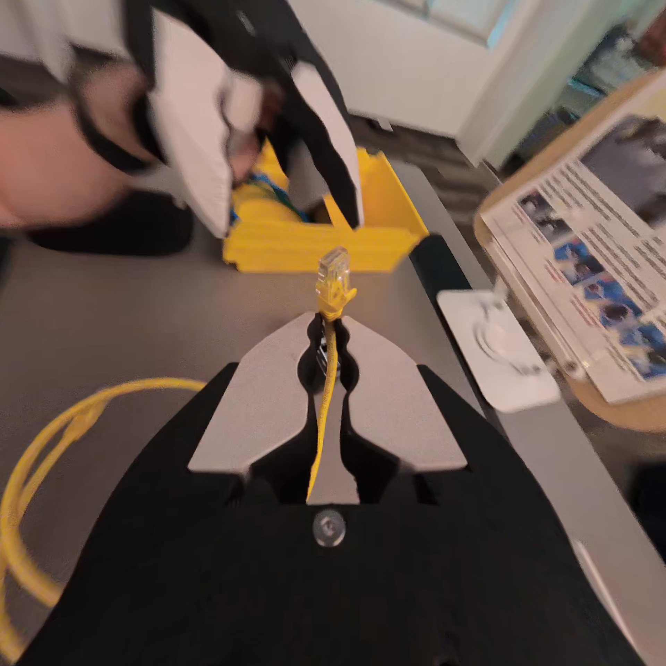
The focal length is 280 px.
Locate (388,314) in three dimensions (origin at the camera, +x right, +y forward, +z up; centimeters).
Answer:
(9.1, 45.7, 3.0)

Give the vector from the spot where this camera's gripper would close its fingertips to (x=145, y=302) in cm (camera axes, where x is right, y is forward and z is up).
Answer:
(-23.2, 20.4, 3.2)

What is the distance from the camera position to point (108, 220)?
0.375 metres

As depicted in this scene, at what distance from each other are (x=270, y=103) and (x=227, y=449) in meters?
0.194

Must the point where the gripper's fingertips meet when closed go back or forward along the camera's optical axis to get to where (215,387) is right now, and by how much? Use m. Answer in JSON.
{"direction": "back", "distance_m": 0.059}

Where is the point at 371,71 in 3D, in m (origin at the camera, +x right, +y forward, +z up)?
(0.327, 2.366, 2.216)

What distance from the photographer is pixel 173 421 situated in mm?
75

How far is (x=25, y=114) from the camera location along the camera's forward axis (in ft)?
0.837

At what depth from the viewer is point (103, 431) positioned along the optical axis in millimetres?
270

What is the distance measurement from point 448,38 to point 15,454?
3506 mm

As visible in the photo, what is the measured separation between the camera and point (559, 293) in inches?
12.91

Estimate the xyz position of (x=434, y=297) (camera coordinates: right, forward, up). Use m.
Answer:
(0.186, 0.512, 0.065)

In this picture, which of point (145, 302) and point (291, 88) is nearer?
point (291, 88)

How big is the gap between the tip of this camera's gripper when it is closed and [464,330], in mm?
408

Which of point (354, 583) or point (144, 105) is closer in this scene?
point (354, 583)

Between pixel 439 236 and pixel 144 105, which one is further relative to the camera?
pixel 439 236

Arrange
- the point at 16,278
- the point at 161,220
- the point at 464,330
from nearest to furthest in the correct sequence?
the point at 16,278 < the point at 161,220 < the point at 464,330

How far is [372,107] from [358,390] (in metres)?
3.312

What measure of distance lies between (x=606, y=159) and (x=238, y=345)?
479 millimetres

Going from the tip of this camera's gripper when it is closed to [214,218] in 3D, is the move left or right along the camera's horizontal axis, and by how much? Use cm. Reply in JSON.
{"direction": "left", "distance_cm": 4.7}

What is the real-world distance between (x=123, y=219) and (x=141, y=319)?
0.155m

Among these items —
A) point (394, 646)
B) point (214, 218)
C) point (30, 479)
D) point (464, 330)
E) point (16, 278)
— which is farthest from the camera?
point (464, 330)

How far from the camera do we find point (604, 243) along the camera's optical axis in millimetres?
307

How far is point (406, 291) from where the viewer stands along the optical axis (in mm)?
497

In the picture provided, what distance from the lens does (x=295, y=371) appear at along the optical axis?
9.2 centimetres

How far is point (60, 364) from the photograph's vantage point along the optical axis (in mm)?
288

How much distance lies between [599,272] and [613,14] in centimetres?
351.5
